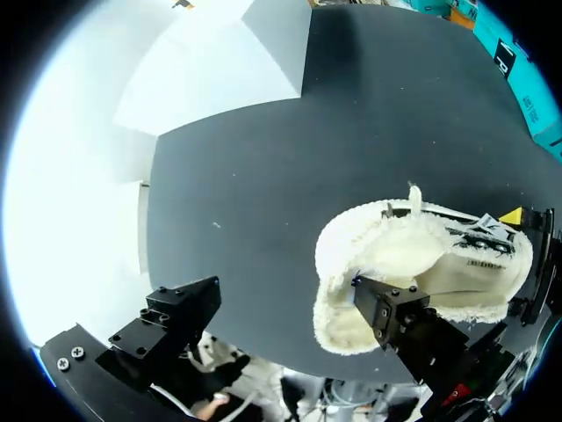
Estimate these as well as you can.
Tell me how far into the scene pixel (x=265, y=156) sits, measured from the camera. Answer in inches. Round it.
Roughly 9 in.
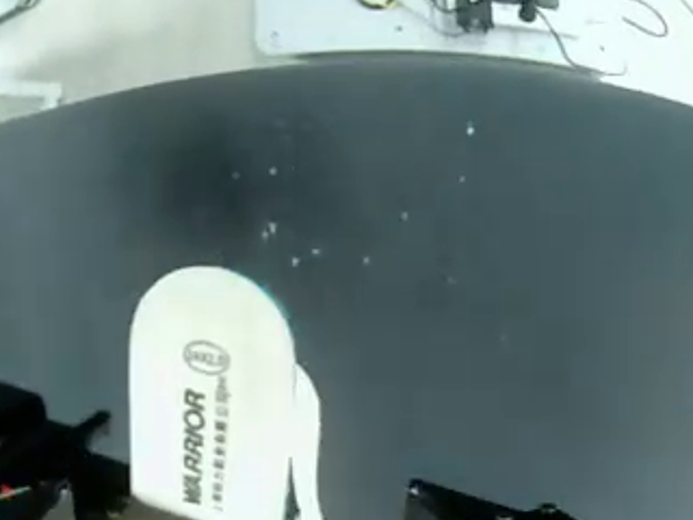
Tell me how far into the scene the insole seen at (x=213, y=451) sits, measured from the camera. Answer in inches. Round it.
Roughly 6 in.
